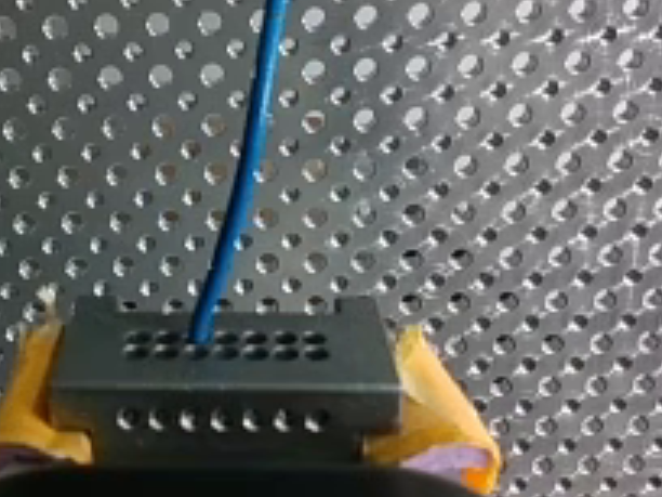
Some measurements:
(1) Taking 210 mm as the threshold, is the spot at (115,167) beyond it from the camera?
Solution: yes
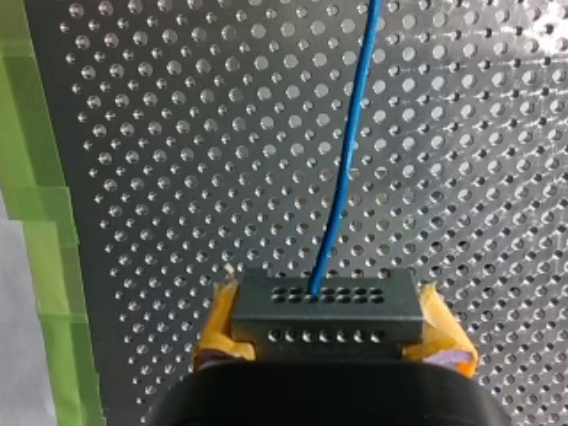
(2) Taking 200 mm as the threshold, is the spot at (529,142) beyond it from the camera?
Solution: yes
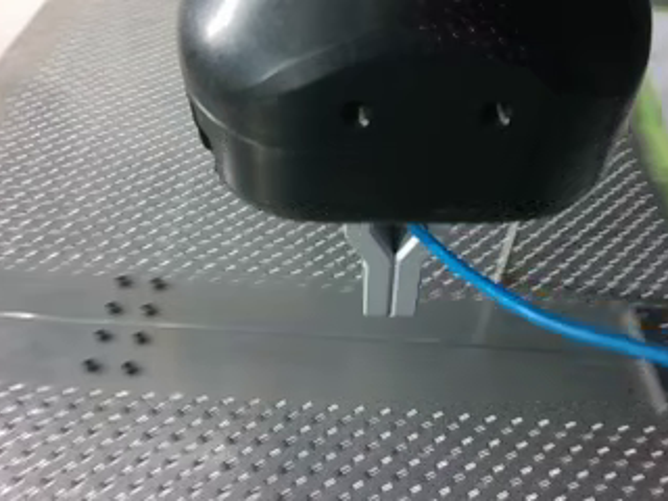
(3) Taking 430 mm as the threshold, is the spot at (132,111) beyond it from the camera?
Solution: yes
